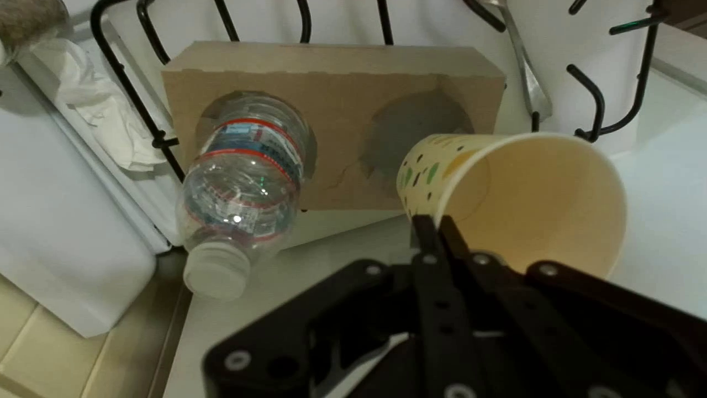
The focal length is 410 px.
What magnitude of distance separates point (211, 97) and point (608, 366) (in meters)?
0.245

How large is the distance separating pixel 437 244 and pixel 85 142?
398mm

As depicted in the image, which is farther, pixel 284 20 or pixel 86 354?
pixel 86 354

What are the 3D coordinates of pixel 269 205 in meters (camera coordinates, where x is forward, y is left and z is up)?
(0.202, 0.044, -0.003)

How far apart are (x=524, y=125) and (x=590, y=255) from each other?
241 millimetres

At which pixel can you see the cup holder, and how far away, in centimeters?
(336, 102), 25.9 centimeters

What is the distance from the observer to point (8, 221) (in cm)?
33.1

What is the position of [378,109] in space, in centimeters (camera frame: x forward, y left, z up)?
(26.4, -1.4, 6.0)

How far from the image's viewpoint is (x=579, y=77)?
0.342 m

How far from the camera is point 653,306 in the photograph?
0.103m

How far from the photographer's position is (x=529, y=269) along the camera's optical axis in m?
0.122

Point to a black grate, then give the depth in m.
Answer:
[386, 23], 0.316 m

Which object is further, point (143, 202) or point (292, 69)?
point (143, 202)

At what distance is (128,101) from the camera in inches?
14.57

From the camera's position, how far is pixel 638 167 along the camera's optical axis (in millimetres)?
431

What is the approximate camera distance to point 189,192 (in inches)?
7.76

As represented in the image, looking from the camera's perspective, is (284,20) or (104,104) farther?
(104,104)

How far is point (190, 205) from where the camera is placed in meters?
0.194

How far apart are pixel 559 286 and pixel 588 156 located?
10.0 cm
